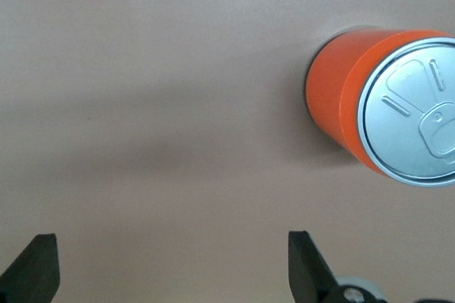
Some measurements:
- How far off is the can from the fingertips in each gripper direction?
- 9.7in to the right, 0.9in up and 10.1in forward in the gripper frame.
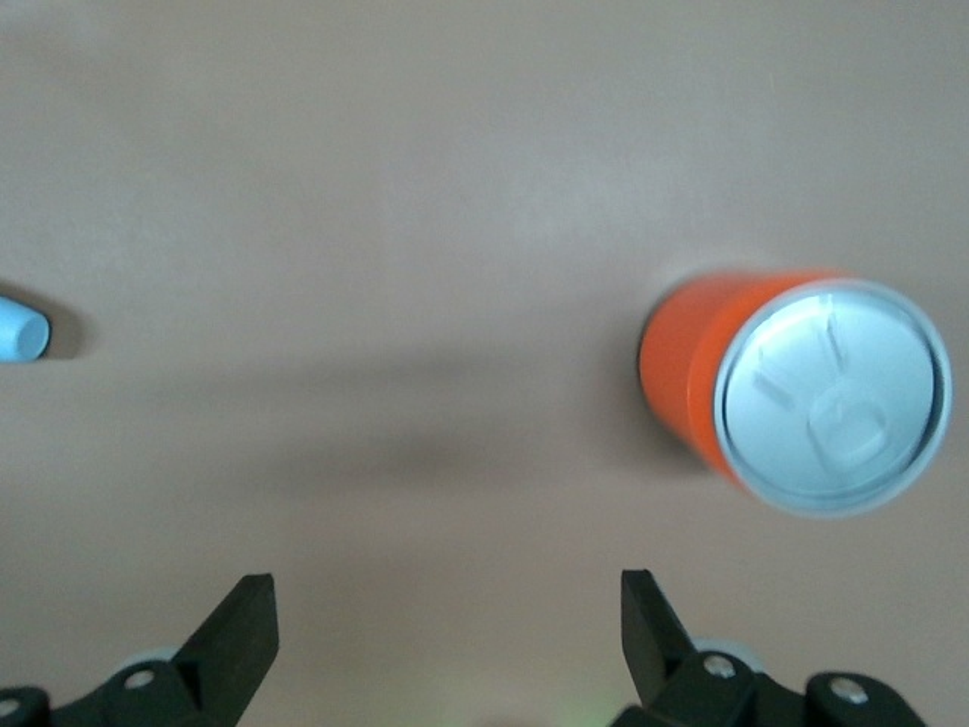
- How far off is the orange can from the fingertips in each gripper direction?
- 9.2in to the right, 0.8in up and 9.8in forward in the gripper frame.
